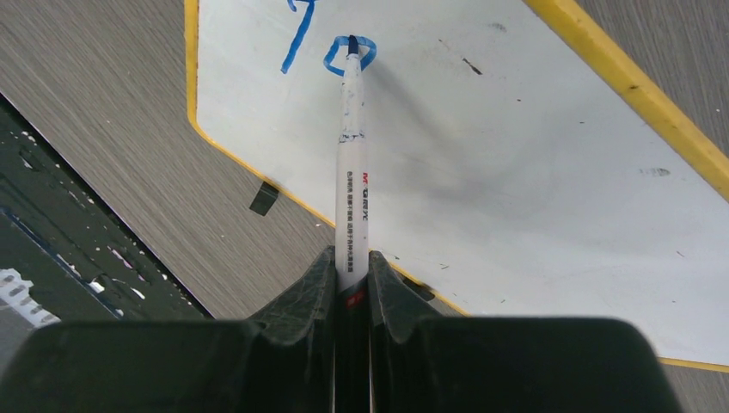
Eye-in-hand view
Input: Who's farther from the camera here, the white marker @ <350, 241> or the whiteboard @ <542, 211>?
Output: whiteboard
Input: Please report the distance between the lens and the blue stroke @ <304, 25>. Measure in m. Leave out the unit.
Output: 0.125
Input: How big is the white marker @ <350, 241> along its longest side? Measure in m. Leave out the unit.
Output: 0.079
